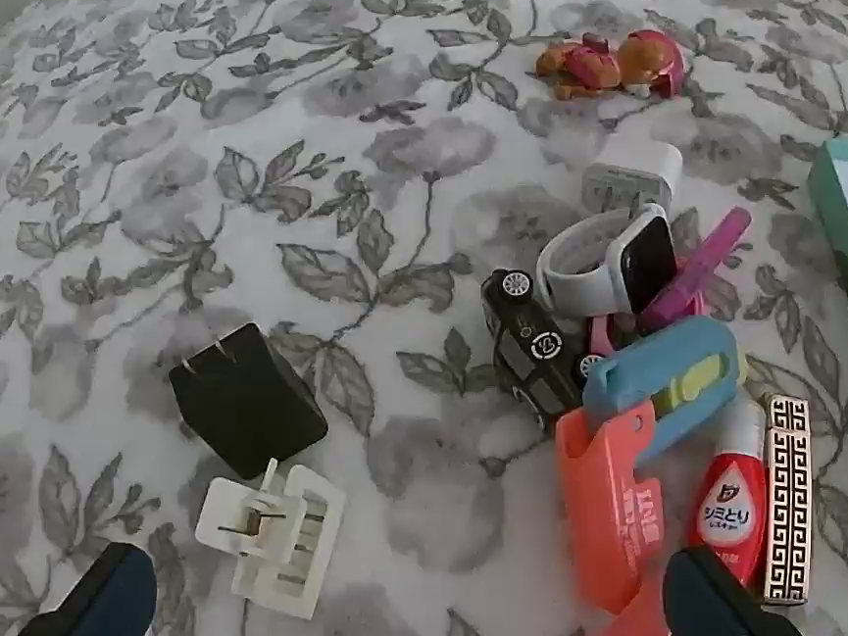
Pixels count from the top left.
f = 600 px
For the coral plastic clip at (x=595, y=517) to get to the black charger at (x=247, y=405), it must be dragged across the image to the left.
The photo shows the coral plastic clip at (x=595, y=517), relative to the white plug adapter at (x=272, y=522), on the right.
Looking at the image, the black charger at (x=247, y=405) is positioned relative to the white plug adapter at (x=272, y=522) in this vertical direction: up.
